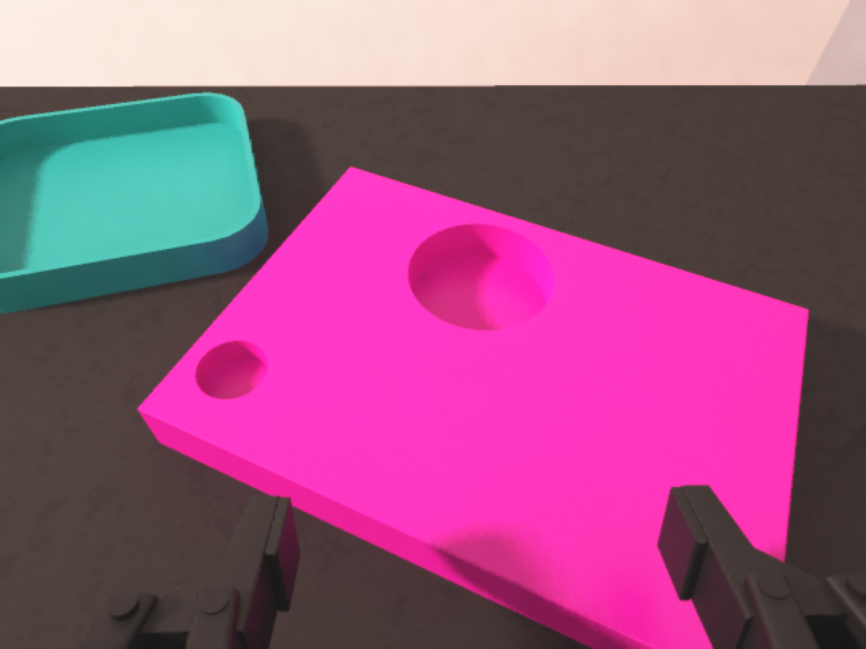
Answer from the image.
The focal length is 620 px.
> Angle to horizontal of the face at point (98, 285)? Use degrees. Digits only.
90
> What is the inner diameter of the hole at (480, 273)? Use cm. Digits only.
4.9
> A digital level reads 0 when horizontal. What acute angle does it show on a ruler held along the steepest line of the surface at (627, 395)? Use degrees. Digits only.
0
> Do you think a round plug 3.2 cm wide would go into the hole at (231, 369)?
no
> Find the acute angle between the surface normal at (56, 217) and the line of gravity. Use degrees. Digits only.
0
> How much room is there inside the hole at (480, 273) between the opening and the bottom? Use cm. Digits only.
1.5
